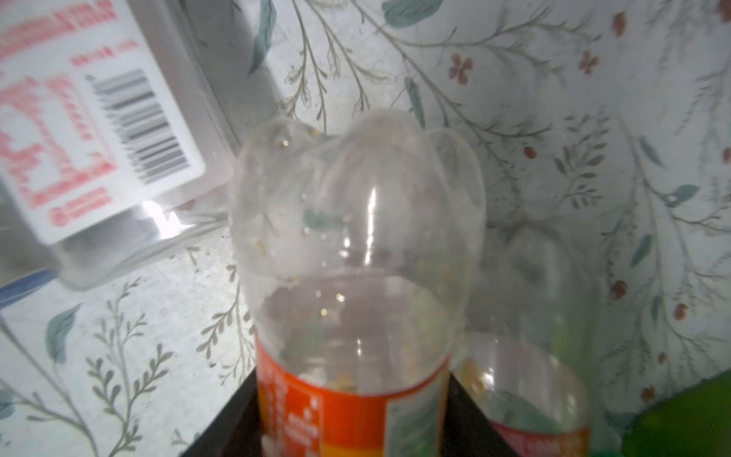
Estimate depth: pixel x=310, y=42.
0.120m
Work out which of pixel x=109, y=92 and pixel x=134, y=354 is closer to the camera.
Pixel x=109, y=92
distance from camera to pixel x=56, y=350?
0.119m
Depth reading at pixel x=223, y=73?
0.116m
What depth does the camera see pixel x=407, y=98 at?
0.129m
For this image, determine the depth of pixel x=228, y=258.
0.125m
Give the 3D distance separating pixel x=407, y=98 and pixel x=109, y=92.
0.114m
